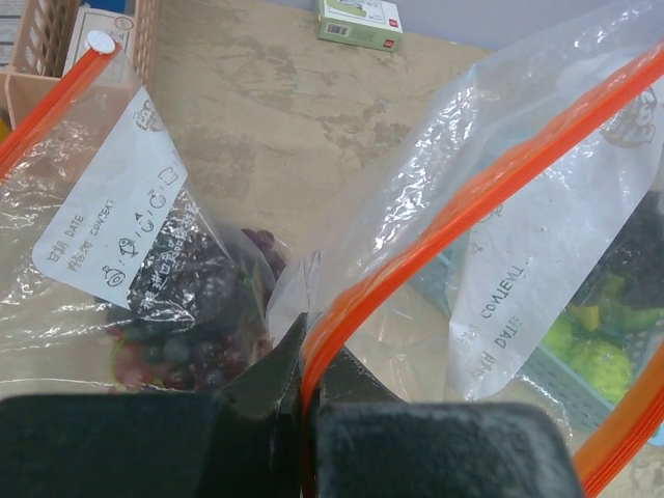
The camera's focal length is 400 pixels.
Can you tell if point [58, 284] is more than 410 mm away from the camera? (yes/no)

No.

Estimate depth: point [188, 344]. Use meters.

0.255 m.

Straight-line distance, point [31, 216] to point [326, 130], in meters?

0.328 m.

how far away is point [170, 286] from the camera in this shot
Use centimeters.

23.8 cm.

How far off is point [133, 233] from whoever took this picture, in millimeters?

237 mm.

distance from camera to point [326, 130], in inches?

18.8 in.

